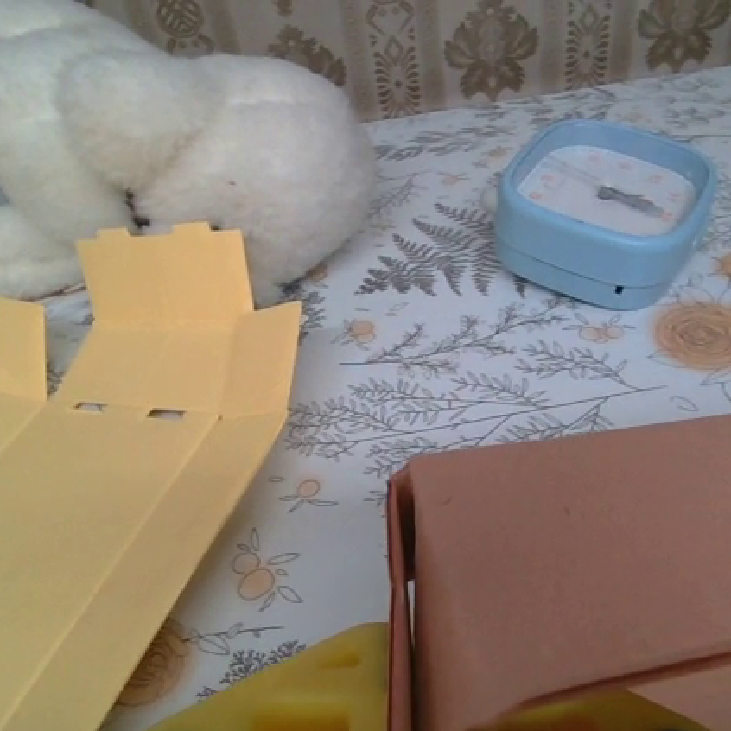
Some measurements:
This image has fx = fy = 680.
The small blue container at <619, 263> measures 9.0 centimetres across.
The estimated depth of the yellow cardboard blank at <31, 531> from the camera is 24.9 centimetres.
